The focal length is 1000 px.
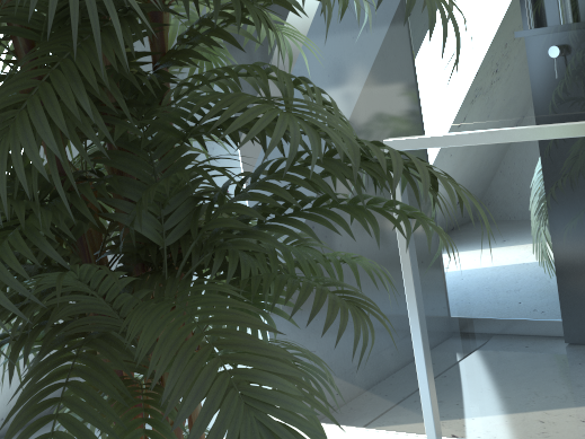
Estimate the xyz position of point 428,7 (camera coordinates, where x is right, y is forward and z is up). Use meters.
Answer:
(0.16, 1.18, 0.25)

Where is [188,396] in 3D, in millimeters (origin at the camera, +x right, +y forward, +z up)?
(-103, 1042, -177)

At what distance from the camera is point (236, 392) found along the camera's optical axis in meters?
1.05

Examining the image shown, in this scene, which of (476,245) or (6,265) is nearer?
(6,265)

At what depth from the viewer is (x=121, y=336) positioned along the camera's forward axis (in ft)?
4.48

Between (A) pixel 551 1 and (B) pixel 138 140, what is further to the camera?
(A) pixel 551 1

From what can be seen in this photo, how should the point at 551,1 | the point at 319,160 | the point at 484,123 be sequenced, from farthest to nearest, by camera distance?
the point at 484,123
the point at 551,1
the point at 319,160

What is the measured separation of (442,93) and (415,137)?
16cm

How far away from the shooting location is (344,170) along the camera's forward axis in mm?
1294

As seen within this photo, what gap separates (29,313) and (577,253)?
1.38 meters

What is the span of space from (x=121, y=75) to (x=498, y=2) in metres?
1.20

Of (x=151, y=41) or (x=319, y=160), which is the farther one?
(x=151, y=41)

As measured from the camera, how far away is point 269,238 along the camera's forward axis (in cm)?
129

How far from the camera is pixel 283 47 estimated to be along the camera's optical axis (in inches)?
73.0

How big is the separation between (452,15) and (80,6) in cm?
47

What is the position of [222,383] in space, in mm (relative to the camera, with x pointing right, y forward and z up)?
(-70, 1049, -166)

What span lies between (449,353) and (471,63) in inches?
29.5

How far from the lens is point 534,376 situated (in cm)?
243

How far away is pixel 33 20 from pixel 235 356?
0.50 metres

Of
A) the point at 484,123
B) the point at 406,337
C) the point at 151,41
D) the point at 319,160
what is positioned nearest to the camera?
the point at 319,160

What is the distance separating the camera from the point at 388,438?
2.75 meters

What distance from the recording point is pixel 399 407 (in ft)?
8.89

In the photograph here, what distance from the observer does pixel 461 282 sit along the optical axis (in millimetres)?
2500
